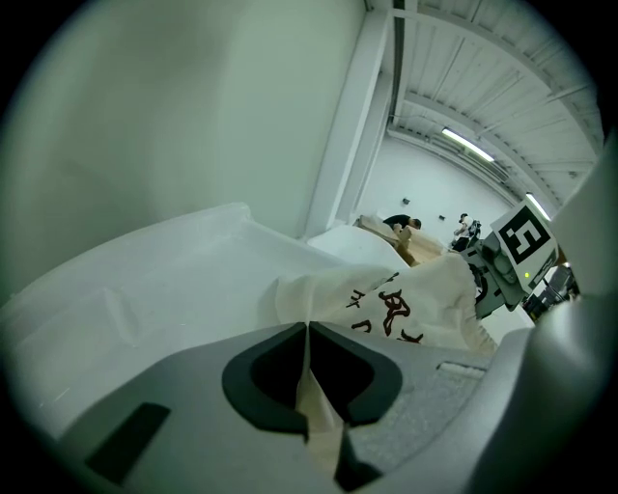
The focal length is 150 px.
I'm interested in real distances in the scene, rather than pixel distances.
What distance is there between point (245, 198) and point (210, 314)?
41.5 cm

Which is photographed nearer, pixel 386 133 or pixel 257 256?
pixel 257 256

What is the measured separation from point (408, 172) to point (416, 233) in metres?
2.506

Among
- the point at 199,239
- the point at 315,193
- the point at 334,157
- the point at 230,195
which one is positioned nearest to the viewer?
the point at 199,239

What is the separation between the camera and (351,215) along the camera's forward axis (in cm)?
215.1

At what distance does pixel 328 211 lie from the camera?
3.521 feet

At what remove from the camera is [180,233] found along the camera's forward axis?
0.185 metres

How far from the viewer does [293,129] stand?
1.683ft

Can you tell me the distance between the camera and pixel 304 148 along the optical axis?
0.660m

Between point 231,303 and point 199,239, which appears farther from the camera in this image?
point 199,239

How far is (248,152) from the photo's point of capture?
386mm

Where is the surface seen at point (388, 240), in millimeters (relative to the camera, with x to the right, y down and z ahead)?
(897, -85, 1513)

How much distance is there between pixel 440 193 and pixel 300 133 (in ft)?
14.508

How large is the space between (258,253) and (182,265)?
0.129 meters

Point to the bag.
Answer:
(415,300)

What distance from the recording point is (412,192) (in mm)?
3248

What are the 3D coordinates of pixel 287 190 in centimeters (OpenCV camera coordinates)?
(-10.4, -28.7, 69.0)

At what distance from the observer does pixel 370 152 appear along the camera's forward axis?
1599 millimetres
